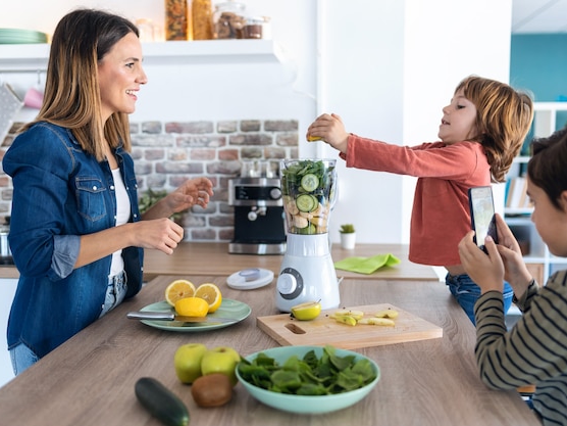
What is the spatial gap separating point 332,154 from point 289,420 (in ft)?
6.58

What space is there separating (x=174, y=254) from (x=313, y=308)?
1.38 meters

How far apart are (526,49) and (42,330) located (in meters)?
5.40

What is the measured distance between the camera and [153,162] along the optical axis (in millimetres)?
3053

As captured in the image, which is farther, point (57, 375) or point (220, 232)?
point (220, 232)

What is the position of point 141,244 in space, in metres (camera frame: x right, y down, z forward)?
(-0.35, 0.08, 1.53)

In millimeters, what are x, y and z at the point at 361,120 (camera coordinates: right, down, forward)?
(364, -433, 2870)

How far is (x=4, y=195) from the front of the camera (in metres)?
3.11

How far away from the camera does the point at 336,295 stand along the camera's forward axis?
65.0 inches

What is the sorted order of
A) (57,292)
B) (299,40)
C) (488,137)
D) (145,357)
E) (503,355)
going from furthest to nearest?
(299,40), (488,137), (57,292), (145,357), (503,355)

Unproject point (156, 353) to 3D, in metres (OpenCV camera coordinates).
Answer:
(-0.27, 0.30, 1.33)

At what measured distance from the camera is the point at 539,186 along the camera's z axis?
3.69 feet

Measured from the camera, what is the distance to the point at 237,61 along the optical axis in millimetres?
2893

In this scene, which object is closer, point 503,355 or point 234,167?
point 503,355

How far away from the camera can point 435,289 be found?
6.41 ft

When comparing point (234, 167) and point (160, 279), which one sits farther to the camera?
point (234, 167)

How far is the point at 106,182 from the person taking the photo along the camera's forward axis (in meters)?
1.68

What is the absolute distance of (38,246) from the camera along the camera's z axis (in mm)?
1441

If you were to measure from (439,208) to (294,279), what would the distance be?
66 centimetres

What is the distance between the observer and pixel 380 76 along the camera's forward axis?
284 cm

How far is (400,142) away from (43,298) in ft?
5.89

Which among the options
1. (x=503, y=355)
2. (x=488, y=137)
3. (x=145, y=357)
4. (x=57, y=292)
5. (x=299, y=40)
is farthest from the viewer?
(x=299, y=40)

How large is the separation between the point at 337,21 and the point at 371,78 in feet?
1.00
